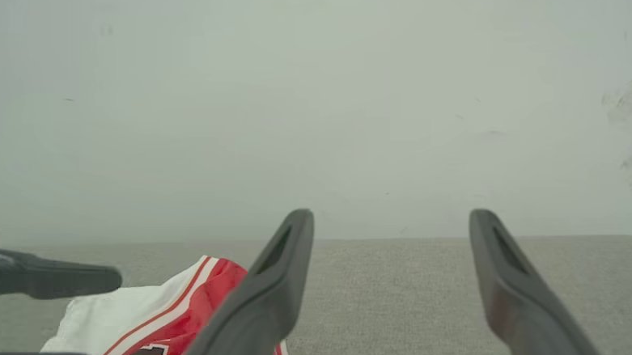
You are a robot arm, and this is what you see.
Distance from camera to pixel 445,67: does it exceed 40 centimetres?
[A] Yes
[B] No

[A]

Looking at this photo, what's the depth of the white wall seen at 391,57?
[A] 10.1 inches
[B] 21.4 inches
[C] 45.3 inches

[B]

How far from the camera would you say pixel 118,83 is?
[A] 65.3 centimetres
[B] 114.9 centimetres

[A]

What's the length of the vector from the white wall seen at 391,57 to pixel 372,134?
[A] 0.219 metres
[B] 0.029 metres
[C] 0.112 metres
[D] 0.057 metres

[C]

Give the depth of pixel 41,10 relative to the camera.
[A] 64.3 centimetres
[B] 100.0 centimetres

[A]

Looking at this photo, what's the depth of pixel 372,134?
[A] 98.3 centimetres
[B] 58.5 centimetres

[B]

